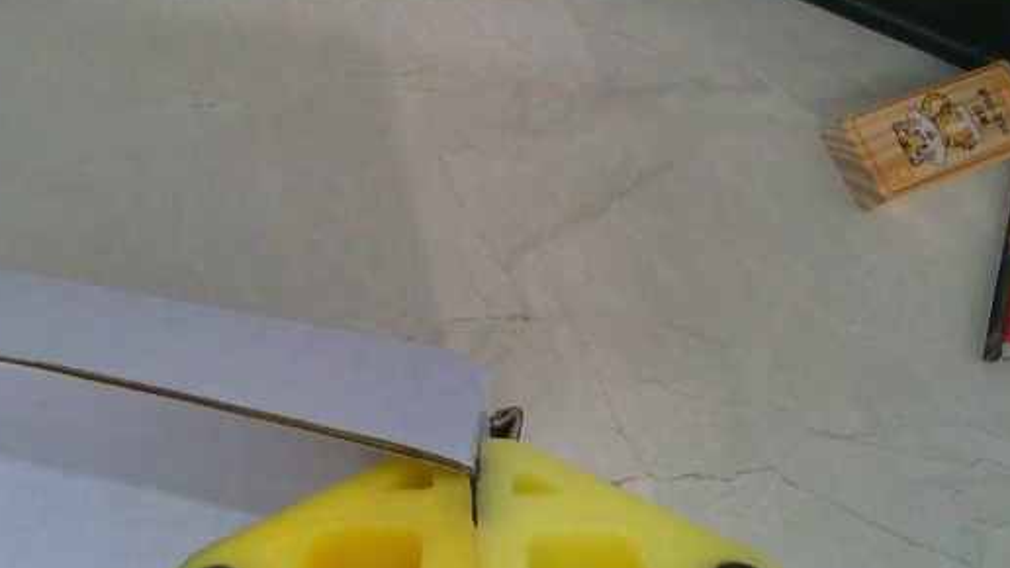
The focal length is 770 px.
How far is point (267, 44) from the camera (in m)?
0.260
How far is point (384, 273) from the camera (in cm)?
23.9
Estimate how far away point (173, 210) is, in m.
0.244
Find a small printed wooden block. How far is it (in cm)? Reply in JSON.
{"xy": [971, 122], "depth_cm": 23.6}
